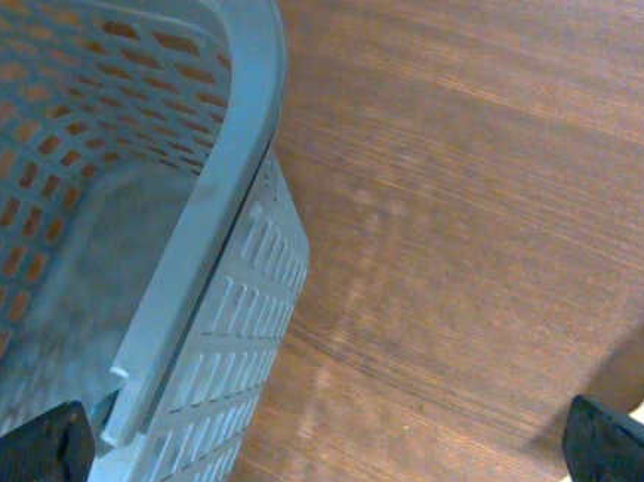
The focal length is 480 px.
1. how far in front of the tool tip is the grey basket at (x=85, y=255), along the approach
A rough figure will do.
Something like 323 millimetres.
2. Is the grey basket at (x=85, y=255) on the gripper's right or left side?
Left, judging by the image.
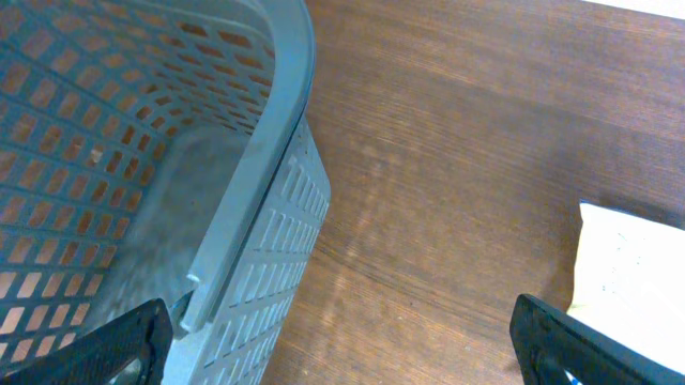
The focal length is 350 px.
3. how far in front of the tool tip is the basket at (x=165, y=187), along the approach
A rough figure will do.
Something like 328 millimetres.
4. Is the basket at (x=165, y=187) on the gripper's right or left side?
Left, judging by the image.
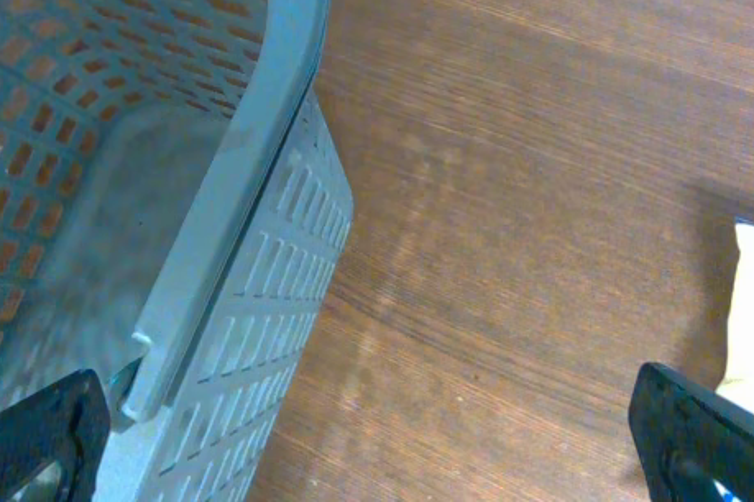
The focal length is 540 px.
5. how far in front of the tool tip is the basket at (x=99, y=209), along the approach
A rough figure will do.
Something like 322 millimetres.
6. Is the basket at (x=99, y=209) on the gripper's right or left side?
Left, judging by the image.
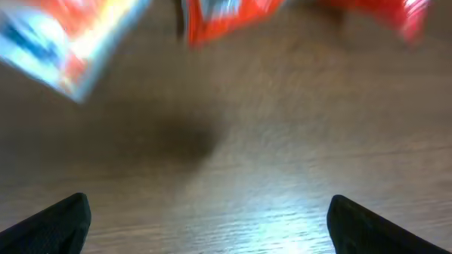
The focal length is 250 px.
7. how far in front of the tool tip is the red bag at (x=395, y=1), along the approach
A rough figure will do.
Something like 59 millimetres.
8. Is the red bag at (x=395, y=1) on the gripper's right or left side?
Right, judging by the image.
